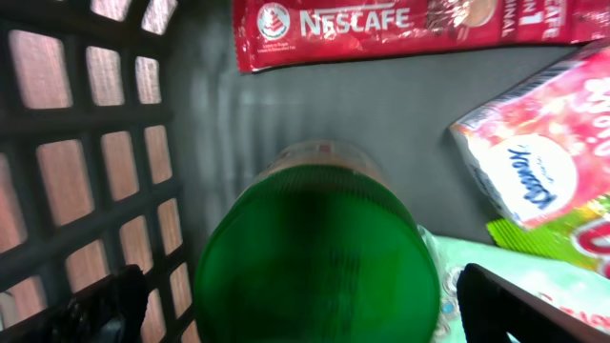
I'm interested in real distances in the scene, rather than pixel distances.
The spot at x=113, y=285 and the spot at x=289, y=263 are 5 cm apart.
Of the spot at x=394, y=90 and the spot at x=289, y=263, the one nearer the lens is the spot at x=289, y=263.
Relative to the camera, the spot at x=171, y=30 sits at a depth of 14 cm.
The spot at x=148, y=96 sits 13 cm from the camera.
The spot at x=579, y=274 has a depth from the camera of 13 cm.
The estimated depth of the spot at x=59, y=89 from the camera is 9 cm.
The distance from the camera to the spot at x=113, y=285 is 8 cm.
